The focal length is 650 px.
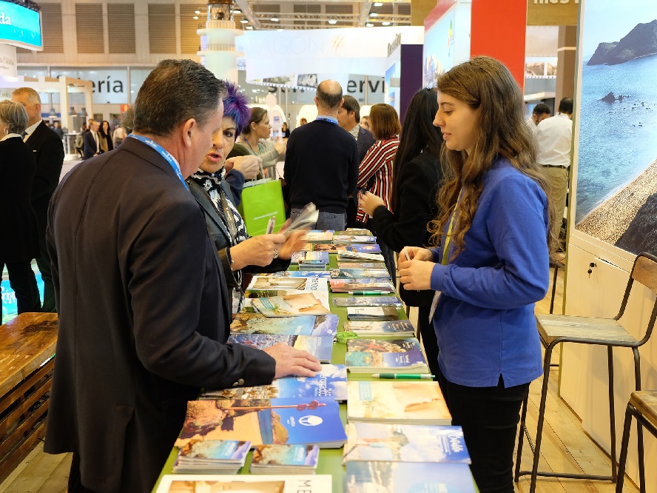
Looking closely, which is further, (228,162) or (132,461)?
(228,162)

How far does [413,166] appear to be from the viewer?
254cm

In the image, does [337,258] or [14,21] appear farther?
[14,21]

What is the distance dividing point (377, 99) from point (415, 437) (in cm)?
2100

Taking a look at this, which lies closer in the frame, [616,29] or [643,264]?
[643,264]

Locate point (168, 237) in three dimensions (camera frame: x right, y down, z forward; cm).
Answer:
(-29, -2, 119)

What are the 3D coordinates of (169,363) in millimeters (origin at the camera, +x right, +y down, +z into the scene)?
(-303, 223, 1244)

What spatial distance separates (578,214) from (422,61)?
5487 mm

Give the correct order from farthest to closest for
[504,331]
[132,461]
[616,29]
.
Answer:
[616,29], [504,331], [132,461]

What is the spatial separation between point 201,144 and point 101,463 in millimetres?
693

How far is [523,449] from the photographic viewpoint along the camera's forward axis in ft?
10.4

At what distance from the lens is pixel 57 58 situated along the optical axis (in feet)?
71.8

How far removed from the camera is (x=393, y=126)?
5331 mm

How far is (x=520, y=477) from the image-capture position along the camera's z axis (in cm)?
293

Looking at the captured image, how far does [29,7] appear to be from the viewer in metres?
10.9

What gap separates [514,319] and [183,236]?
93 centimetres

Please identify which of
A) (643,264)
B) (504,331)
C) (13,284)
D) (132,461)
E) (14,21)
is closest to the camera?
(132,461)

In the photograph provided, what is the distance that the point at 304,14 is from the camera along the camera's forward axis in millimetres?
20860

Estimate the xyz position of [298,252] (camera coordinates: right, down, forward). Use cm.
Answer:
(-14, 3, 312)

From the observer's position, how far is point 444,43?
587 centimetres

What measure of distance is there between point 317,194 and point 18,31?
8.09 metres

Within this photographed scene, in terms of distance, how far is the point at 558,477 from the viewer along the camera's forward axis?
2.89m

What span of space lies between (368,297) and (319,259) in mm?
653
